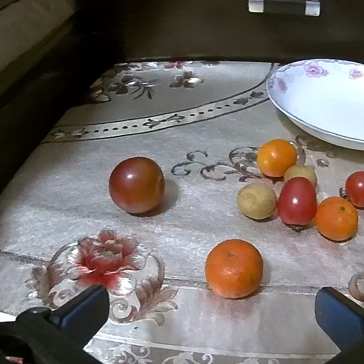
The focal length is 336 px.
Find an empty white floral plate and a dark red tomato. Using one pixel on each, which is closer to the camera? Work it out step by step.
Empty white floral plate: at (350, 105), depth ≈ 34.1 cm
Dark red tomato: at (135, 185), depth ≈ 22.6 cm
Depths: 22.6 < 34.1
Answer: dark red tomato
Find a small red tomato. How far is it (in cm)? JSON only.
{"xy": [363, 188], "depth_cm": 23.4}
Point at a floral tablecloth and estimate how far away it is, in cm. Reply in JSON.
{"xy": [166, 222], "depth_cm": 24.1}
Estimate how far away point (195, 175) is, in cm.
27.8
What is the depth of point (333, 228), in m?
0.215
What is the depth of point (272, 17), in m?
0.377
